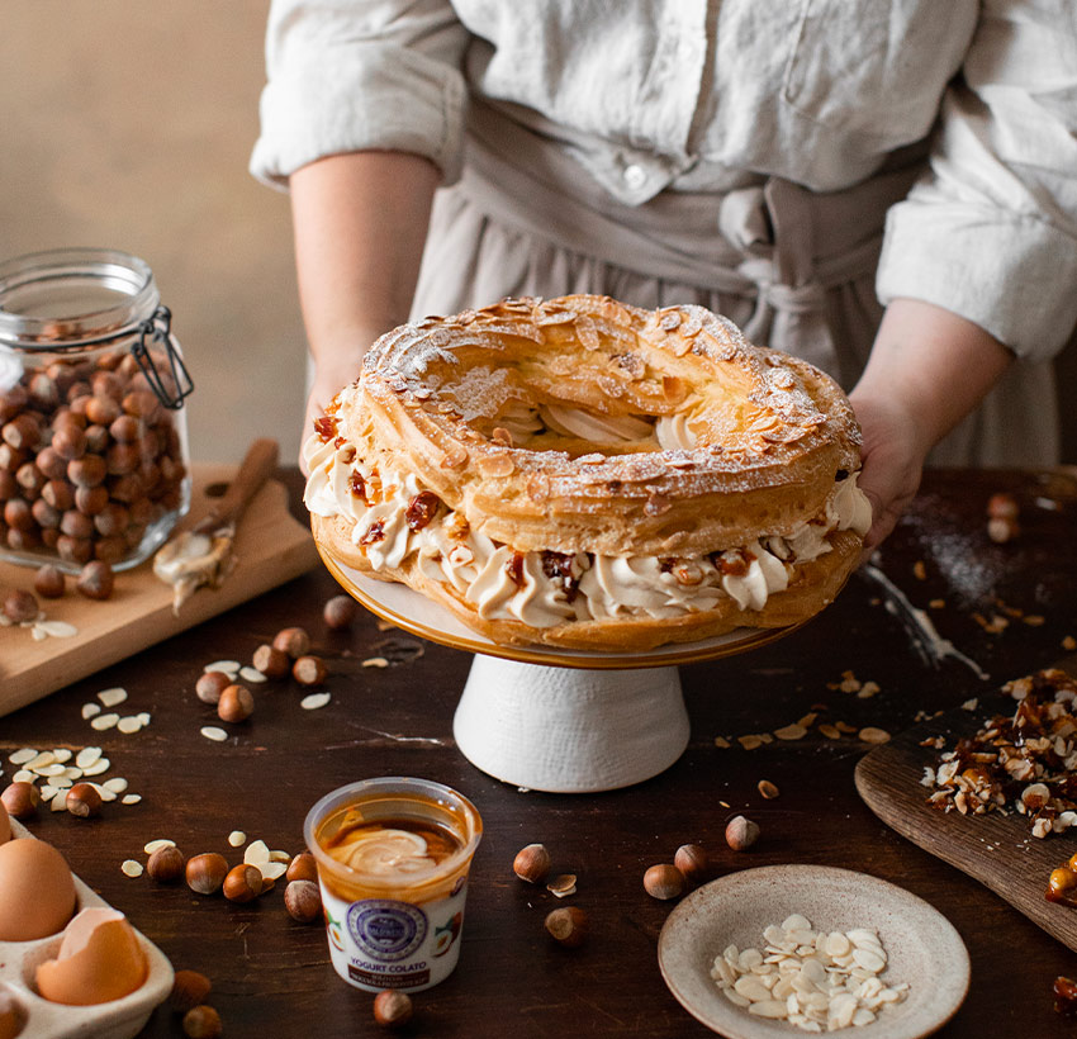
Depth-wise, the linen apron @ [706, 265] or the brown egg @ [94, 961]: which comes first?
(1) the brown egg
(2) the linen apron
(1)
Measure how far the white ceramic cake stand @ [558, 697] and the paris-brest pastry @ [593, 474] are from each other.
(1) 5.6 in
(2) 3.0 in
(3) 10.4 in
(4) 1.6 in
(1)
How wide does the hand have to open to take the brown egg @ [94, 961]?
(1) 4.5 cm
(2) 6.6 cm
(1)
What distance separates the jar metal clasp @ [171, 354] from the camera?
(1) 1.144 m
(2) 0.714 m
(1)
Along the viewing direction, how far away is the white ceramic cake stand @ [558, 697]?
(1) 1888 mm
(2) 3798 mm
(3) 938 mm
(3)
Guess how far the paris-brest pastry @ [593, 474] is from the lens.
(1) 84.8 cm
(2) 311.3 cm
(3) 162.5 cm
(1)
